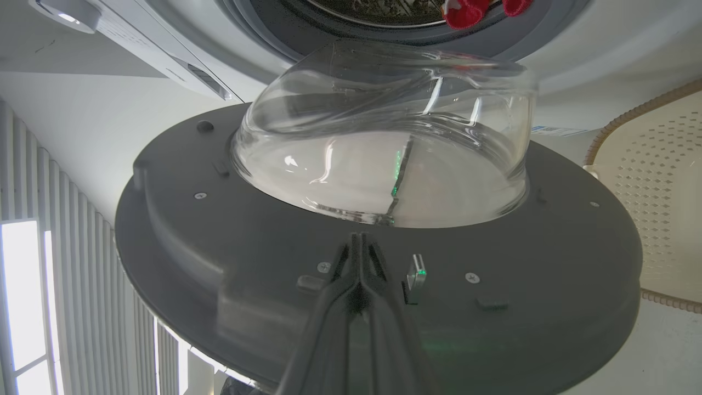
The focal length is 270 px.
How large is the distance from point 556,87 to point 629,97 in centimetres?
8.8

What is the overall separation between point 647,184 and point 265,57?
0.499 meters

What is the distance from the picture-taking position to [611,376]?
441mm

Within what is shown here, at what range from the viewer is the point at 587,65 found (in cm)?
27.8

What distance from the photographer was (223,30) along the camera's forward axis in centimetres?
26.2

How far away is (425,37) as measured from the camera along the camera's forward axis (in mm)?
359

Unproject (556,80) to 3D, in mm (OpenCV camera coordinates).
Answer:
(251, -138, 319)

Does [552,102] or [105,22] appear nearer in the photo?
[105,22]

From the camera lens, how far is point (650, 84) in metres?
0.279

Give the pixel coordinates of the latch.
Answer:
[417,273]

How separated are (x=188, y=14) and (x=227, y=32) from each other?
1.36 inches

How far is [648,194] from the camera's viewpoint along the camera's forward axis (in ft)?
1.086

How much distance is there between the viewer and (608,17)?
207 millimetres

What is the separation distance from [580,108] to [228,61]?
0.485 m

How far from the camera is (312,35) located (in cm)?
32.0

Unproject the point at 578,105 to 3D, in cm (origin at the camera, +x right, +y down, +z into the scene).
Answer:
(32.4, -12.6, 37.3)

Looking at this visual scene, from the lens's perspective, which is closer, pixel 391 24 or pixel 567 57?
pixel 567 57
